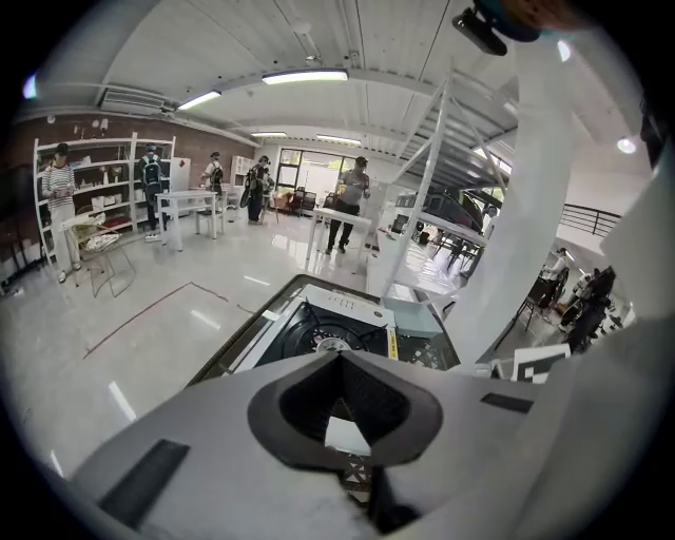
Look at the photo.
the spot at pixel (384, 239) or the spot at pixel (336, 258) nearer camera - the spot at pixel (384, 239)
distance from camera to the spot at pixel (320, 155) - 425 cm
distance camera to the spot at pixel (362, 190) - 242 cm
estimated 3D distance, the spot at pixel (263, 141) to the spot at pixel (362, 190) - 462 cm
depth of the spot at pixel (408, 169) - 131 cm
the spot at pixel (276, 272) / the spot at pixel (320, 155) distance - 430 cm
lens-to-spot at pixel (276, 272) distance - 190 cm
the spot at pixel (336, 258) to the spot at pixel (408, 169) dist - 175 cm
